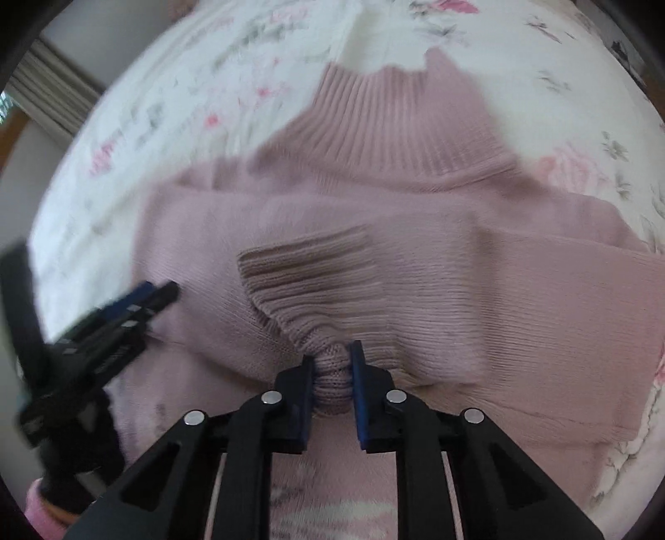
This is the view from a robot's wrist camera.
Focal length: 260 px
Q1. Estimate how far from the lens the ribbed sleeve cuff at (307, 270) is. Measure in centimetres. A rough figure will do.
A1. ~14 centimetres.

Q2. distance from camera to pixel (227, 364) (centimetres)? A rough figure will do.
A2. ~15 centimetres.

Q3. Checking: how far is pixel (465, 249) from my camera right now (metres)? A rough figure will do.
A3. ~0.13 metres.

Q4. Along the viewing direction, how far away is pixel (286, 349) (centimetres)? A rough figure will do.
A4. ~14 centimetres.

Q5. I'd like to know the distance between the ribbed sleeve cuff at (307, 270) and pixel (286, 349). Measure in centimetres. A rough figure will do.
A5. ~5 centimetres.

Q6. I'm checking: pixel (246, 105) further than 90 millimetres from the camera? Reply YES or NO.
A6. YES.

